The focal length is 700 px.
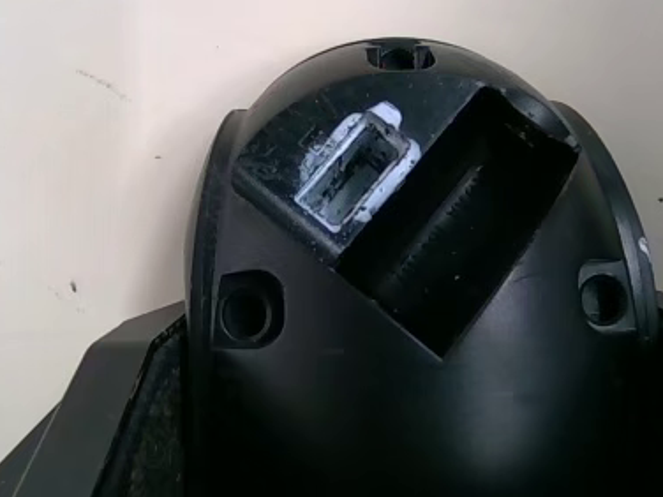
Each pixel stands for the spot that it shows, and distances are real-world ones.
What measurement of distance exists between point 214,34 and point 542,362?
7.3 cm

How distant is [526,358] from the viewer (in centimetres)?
7.9

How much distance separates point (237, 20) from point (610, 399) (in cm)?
8.1

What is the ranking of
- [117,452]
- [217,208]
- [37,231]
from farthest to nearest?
1. [37,231]
2. [217,208]
3. [117,452]

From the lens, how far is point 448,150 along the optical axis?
0.082m

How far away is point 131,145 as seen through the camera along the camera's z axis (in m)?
0.111

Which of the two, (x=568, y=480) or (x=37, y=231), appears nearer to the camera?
(x=568, y=480)

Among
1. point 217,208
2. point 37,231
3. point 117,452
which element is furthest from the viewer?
point 37,231

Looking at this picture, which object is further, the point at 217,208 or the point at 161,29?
the point at 161,29

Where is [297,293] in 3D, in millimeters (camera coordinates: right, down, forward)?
(-4, 5, 79)

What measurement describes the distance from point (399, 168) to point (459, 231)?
10mm

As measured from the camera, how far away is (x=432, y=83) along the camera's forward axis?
8.4cm

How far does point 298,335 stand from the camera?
7.8 cm

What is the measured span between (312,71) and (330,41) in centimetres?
2.8

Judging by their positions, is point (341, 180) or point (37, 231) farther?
point (37, 231)

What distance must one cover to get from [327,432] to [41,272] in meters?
0.057

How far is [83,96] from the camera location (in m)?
0.113

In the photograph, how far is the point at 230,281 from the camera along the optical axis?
0.080 m

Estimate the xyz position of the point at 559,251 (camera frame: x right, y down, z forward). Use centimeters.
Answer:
(2.7, 0.0, 8.2)

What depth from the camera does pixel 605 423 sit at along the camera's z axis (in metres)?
0.079

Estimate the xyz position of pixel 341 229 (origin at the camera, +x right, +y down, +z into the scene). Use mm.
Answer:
(1, -2, 79)

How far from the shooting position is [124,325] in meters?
0.087

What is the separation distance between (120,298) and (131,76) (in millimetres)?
36
